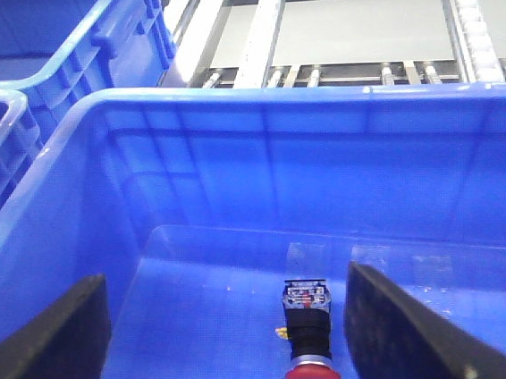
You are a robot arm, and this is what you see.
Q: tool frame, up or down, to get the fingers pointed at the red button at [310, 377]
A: down
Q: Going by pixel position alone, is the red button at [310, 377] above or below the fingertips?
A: below
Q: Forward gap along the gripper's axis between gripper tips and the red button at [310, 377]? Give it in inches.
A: 5.2 in
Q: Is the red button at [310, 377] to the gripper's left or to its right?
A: right
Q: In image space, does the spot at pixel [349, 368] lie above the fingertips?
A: no
